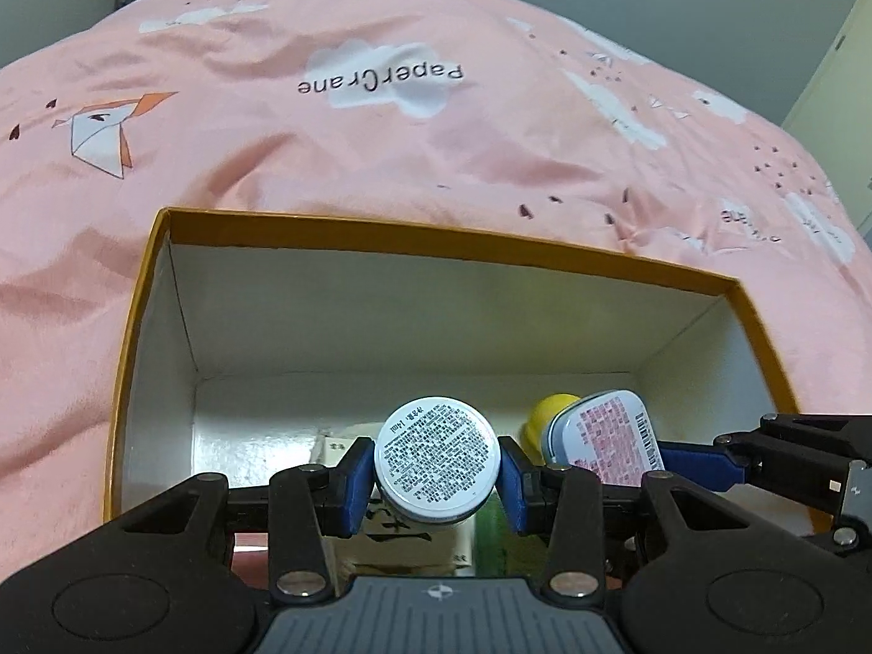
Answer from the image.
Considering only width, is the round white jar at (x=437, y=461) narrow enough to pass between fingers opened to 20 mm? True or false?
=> False
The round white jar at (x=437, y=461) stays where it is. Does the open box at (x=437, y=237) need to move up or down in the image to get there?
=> down
